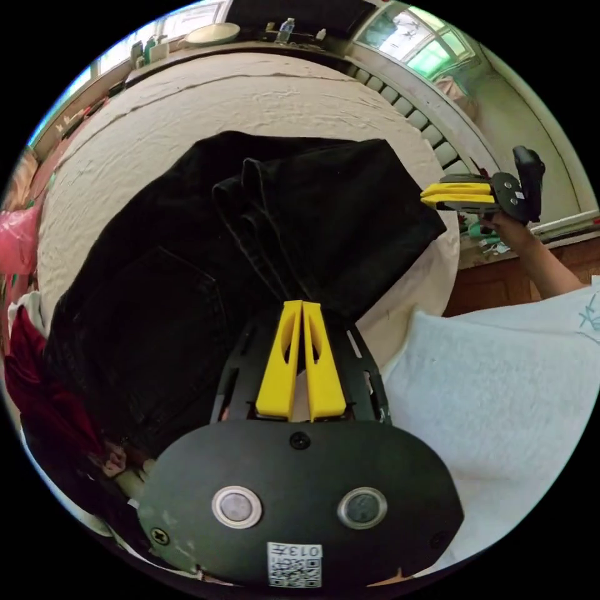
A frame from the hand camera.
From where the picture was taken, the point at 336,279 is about 25.9 cm away.
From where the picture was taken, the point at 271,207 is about 21.4 cm away.
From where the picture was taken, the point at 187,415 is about 17.1 cm away.
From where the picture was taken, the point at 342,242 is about 25.4 cm away.
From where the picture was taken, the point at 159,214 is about 15.5 cm away.
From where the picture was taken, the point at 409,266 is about 28.8 cm away.
